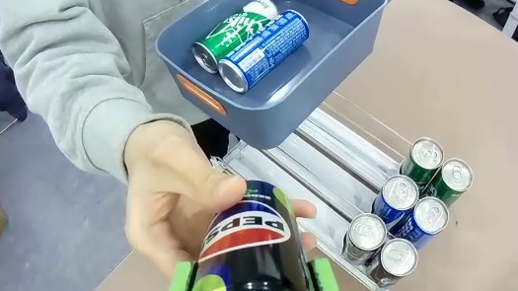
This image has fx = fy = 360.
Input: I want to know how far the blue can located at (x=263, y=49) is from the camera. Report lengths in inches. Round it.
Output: The camera is 17 inches from the blue can located at (x=263, y=49).
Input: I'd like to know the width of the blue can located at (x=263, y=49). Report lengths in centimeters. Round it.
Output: Around 5 centimeters across.
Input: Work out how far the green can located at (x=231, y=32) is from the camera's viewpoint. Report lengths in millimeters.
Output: Roughly 450 millimeters.
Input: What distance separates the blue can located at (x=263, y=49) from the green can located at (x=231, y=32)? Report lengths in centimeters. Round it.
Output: ~6 centimeters
